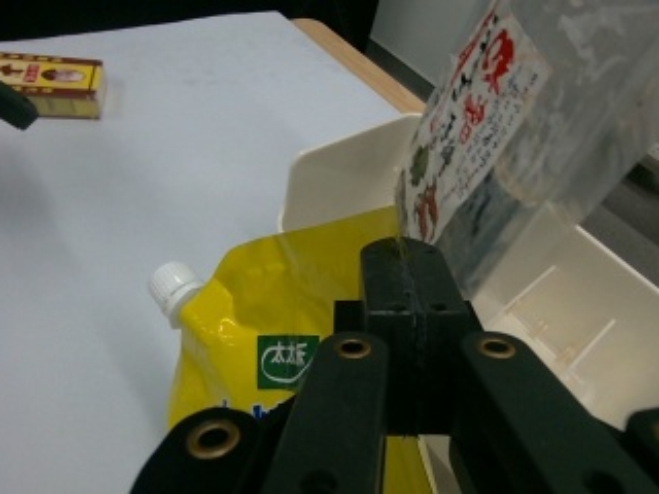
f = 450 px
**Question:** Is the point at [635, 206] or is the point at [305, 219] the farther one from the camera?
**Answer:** The point at [635, 206]

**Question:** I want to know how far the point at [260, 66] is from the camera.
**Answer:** Approximately 50.3 centimeters

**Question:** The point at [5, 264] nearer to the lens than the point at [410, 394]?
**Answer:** No

